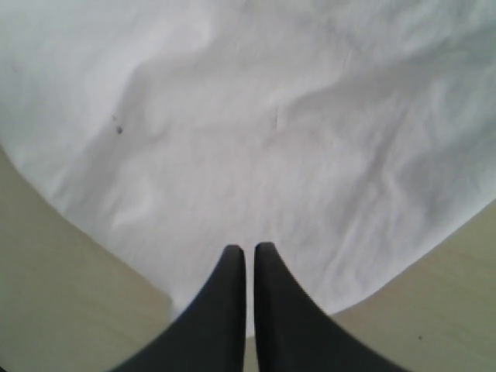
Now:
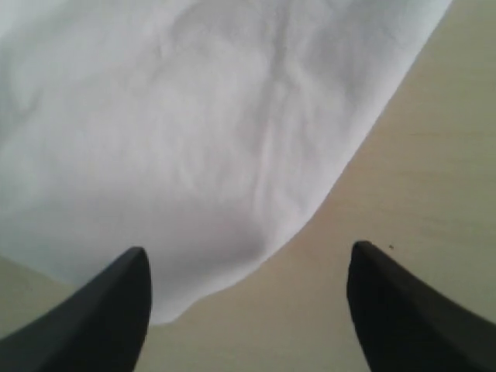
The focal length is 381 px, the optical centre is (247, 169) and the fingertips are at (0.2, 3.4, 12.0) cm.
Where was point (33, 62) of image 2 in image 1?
[167, 97]
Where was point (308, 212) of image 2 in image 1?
[365, 293]
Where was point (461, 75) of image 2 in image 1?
out of view
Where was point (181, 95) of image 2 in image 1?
[286, 166]
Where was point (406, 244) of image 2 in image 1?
[432, 339]
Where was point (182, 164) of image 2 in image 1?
[274, 222]
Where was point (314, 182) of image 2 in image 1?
[380, 272]
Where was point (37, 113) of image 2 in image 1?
[162, 142]
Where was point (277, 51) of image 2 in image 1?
[376, 158]
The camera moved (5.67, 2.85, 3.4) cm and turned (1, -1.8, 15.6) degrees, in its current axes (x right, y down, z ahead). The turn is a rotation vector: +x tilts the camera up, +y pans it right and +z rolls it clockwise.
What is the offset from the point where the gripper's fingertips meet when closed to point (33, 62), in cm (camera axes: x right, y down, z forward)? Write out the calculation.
In image 1: (167, 97)
Lens distortion: small
With the camera's turn undone = (167, 97) rotated by (-1, 1.8, -15.6) degrees = (164, 127)
Parallax in x = 164 − 33 = 131 px
Pixels from centre = 164 − 247 = -83 px
Depth = (focal length × move right − pixels from centre × move ahead) / parallax = (381 × 5.67 − (-83) × 3.4) / 131 = (2160.27 − (-282.2)) / 131 = 2442.47 / 131 = 18.6 cm
Right of the camera = (x − centre x) × depth / focal length = (33 − 247) × 18.6 / 381 = -10.4 cm
Down from the camera = (y − centre y) × depth / focal length = (62 − 169) × 18.6 / 381 = -5.2 cm
Offset = (right, down, depth) − fingertips = (-10.4, -5.2, 18.6) − (0.2, 3.4, 12.0) = (-10.6, -8.6, 6.6) cm
Between the fingers? no
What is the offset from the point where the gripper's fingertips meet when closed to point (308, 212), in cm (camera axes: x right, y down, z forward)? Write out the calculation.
In image 1: (365, 293)
Lens distortion: small
With the camera's turn undone = (365, 293) rotated by (-1, 1.8, -15.6) degrees = (409, 263)
Parallax in x = 409 − 308 = 101 px
Pixels from centre = 409 − 247 = 162 px
Depth = (focal length × move right − pixels from centre × move ahead) / parallax = (381 × 5.67 − 162 × 3.4) / 101 = (2160.27 − 550.8) / 101 = 1609.47 / 101 = 15.9 cm
Right of the camera = (x − centre x) × depth / focal length = (308 − 247) × 15.9 / 381 = 2.5 cm
Down from the camera = (y − centre y) × depth / focal length = (212 − 169) × 15.9 / 381 = 1.8 cm
Offset = (right, down, depth) − fingertips = (2.5, 1.8, 15.9) − (0.2, 3.4, 12.0) = (2.3, -1.6, 3.9) cm
Between the fingers? no
